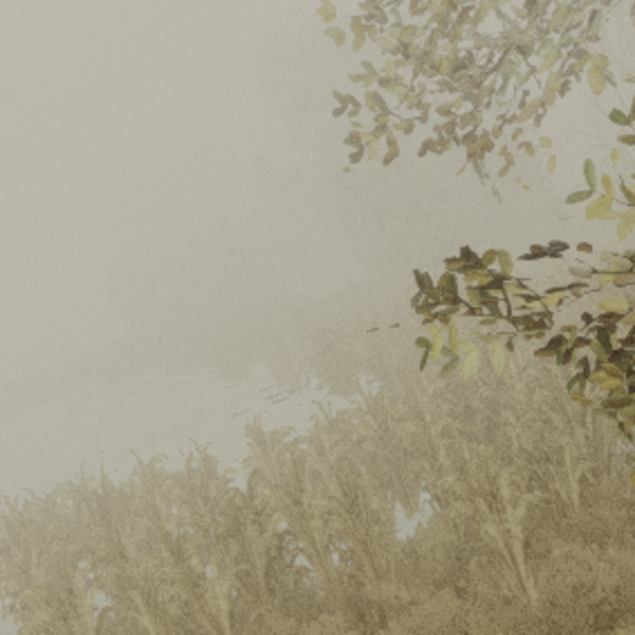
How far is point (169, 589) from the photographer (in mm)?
7628

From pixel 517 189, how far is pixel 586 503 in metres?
21.8

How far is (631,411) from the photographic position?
179 inches

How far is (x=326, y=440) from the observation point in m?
11.4

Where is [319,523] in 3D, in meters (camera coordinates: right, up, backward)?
(-0.06, -2.32, -8.65)

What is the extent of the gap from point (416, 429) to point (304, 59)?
87.9 feet

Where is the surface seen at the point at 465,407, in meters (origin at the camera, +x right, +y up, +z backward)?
(2.00, -1.21, -10.87)

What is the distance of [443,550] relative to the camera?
29.1 feet

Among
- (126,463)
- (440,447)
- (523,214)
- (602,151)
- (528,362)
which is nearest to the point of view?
(440,447)

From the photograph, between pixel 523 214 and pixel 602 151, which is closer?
pixel 523 214

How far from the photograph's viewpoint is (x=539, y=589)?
7.43 m

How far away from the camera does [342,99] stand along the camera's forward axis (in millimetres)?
6216

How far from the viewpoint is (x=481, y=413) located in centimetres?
1085

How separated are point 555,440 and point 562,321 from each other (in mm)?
9242

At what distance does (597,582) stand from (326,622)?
2.60 meters

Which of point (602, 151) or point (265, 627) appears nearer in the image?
point (265, 627)

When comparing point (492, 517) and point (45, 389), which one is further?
point (45, 389)

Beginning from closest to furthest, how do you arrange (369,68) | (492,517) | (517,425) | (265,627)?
(369,68) → (492,517) → (265,627) → (517,425)

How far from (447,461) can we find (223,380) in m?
20.2

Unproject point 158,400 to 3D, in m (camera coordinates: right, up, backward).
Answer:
(-6.74, -3.31, -29.46)

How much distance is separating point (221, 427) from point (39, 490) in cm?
608
